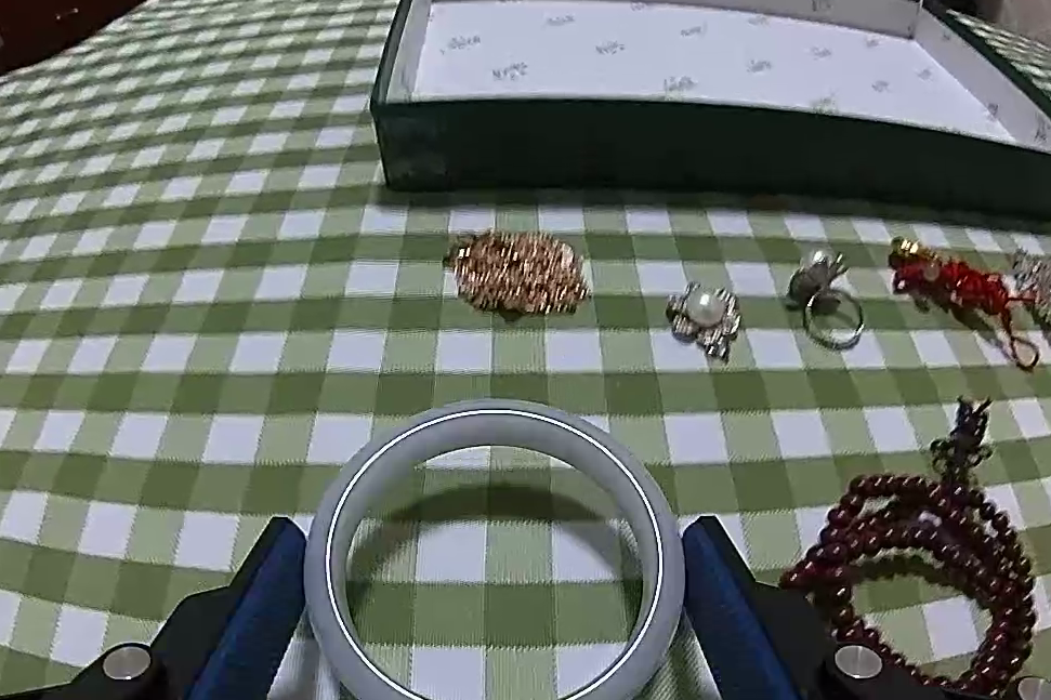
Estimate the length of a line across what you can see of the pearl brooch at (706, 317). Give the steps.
Physical size ~ 2.2 cm
Opposite edges: (667, 302), (738, 330)
Apparent size = sqrt((738 - 667)**2 + (330 - 302)**2) = 76 px
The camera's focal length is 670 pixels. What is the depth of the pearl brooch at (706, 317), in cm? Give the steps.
Depth = focal length * physical size / apparent size = 670 * 2.2 / 76 = 19.4 cm
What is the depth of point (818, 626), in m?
0.08
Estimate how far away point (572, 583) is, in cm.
13.5
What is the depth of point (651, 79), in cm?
28.1
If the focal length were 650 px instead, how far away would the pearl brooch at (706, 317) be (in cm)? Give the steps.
Depth = focal length * physical size / apparent size = 650 * 2.2 / 76 = 18.8 cm
